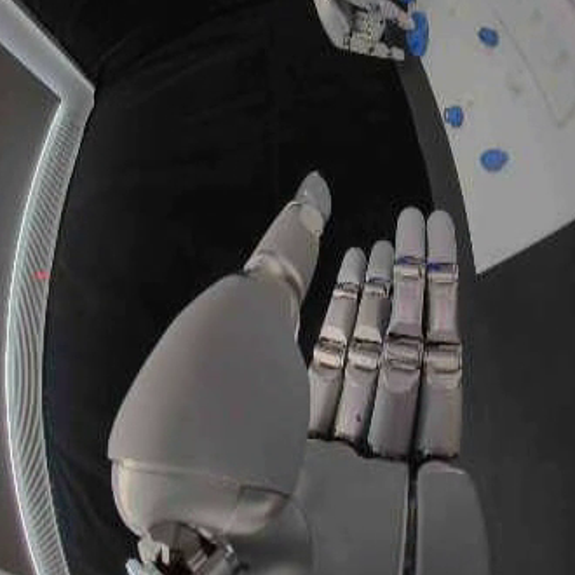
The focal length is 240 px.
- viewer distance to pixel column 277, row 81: 74.8 cm
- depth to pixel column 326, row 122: 68.0 cm
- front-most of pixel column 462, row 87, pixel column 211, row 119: pixel column 462, row 87
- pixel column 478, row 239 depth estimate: 22.7 cm
